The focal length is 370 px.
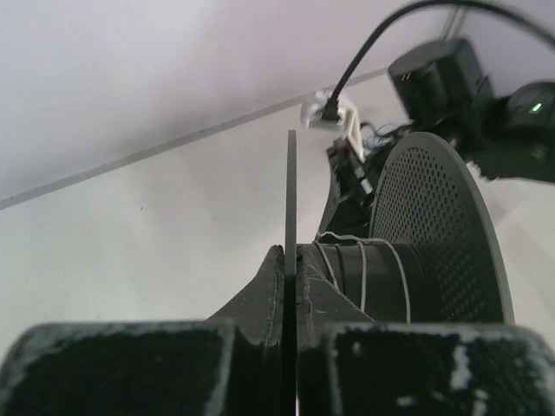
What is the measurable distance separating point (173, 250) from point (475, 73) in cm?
47.6

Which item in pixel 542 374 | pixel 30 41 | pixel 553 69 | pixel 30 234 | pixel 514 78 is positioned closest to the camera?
pixel 542 374

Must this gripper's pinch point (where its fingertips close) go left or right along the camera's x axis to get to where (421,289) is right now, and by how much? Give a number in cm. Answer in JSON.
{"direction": "right", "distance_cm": 5.4}

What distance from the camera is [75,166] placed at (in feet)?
2.22

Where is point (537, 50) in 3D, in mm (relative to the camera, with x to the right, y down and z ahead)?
(525, -319, 722)

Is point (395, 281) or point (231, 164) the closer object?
point (395, 281)

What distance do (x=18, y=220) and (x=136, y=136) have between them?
23.3 centimetres

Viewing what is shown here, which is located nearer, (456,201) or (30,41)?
(456,201)

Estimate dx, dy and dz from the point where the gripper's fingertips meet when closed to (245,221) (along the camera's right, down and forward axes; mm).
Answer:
(-58, 4, 475)

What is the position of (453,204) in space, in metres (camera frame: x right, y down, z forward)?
(0.067, -0.001, 0.137)

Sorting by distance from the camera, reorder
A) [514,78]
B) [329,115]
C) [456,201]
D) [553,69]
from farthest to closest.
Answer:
[514,78] > [553,69] > [329,115] > [456,201]

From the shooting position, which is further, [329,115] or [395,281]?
[329,115]

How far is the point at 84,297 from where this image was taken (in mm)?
552

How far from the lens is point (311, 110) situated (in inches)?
13.20

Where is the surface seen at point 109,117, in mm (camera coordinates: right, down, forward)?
(-279, -151, 633)

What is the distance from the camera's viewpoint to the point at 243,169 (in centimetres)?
68.5

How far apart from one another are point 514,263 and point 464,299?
56.3 cm

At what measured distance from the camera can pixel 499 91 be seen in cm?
82.8

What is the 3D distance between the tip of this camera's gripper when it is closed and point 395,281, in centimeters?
4.6

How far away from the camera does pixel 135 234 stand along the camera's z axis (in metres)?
0.61

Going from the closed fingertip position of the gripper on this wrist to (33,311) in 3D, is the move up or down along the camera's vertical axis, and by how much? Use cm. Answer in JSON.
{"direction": "down", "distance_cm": 12.9}

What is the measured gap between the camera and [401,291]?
151mm

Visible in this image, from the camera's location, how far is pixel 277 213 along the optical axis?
2.078 ft

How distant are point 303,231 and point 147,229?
253 mm

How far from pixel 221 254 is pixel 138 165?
0.790 ft

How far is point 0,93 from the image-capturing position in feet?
1.72

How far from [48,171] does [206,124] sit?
0.942 ft
